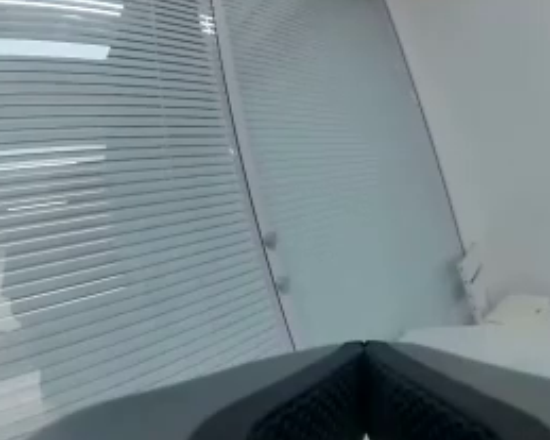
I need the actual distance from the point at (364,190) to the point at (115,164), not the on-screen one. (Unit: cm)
77.4 centimeters.

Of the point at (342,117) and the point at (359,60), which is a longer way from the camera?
The point at (359,60).

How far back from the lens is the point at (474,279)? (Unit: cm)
137.7 centimeters.

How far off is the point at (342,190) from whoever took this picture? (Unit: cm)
102.8 centimeters.

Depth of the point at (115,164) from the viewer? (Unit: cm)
63.6 centimeters.

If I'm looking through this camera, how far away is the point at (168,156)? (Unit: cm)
70.6 centimeters.

